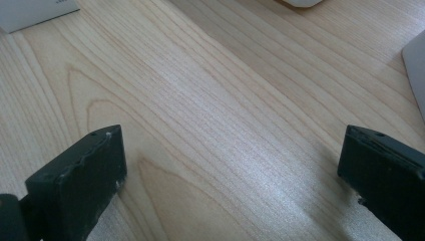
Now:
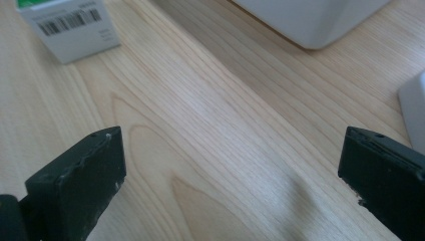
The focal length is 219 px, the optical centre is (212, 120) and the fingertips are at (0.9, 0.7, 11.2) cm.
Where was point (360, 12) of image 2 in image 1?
out of view
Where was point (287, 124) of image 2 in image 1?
[275, 91]
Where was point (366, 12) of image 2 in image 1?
out of view
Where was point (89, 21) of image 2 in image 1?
out of view
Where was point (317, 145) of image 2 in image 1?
[311, 114]
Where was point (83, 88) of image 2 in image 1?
[32, 60]
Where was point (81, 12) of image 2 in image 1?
out of view
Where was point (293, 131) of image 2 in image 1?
[283, 99]
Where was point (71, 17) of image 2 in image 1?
out of view
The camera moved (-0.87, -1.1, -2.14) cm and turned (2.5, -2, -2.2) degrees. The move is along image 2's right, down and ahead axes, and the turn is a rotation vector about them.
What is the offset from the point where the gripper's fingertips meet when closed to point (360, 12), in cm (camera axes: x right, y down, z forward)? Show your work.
In image 1: out of view, so can't triangulate
Estimated depth ≈ 15.1 cm
Right of the camera ≈ 10.4 cm
Down from the camera ≈ -7.5 cm
Offset = (right, down, depth) - fingertips = (10.4, -7.5, 15.1) - (0.9, 0.7, 11.2) = (9.5, -8.2, 3.9) cm
Would the fingertips close on that exact spot? no
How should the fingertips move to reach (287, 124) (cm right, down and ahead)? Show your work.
In image 1: (275, 91)
Lens distortion: small
Without the rotation = (275, 91) rotated by (-2.5, 2, 2.2) degrees = (284, 103)
Disparity in y = 103 - 124 = -21 px
Pixels from centre = 103 - 120 = -17 px
Depth = (focal length · move down - pixels from centre · move ahead) / disparity = (219 · (-1.1) - (-17) · (-2.14)) / (-21) = (-240.9 - 36.38) / (-21) = -277.28 / (-21) = 13.2 cm
Right of the camera = (x - centre x) · depth / focal length = (287 - 212) · 13.2 / 219 = 4.5 cm
Down from the camera = (y - centre y) · depth / focal length = (124 - 120) · 13.2 / 219 = 0.2 cm
Offset = (right, down, depth) - fingertips = (4.5, 0.2, 13.2) - (0.9, 0.7, 11.2) = (3.6, -0.5, 2.0) cm
Would the fingertips close on that exact spot? no
